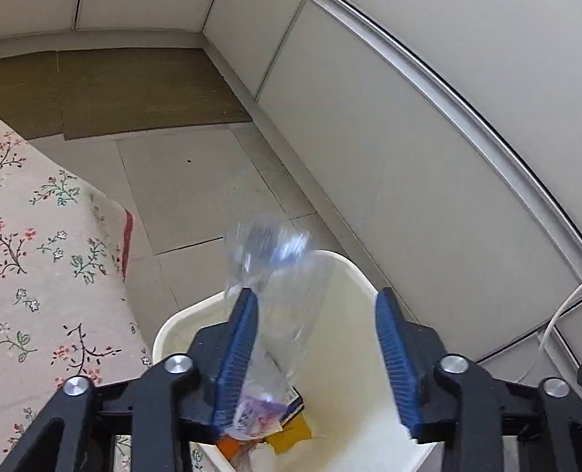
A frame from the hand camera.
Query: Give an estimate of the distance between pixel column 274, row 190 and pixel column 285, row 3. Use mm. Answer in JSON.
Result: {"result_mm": 426}
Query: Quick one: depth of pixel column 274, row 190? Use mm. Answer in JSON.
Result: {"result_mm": 780}
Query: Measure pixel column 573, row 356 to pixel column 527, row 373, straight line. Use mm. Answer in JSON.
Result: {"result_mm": 83}
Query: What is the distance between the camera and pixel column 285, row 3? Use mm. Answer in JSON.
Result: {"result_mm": 642}
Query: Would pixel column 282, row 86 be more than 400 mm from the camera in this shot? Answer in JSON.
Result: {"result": true}
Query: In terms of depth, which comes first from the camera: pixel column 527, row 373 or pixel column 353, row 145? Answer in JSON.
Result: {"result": "pixel column 527, row 373"}
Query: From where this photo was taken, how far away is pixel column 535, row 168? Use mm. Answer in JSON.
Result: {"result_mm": 373}
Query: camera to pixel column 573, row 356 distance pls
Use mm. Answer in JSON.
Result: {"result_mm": 367}
